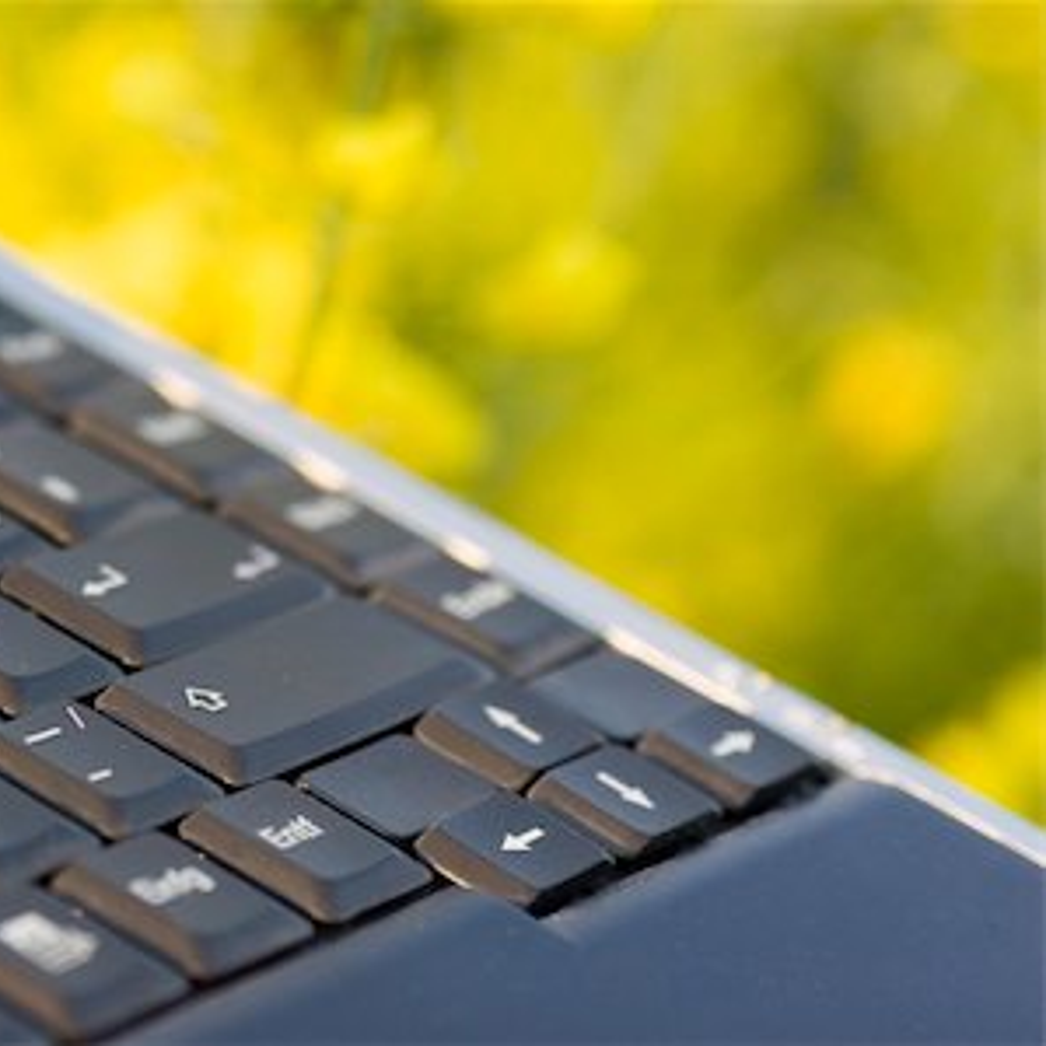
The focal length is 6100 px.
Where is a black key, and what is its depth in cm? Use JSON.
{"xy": [292, 690], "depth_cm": 65.4}
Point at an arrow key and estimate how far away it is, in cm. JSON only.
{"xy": [516, 851], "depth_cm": 63.5}
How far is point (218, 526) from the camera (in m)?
0.69
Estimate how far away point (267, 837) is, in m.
0.62
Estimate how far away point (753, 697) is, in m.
0.68
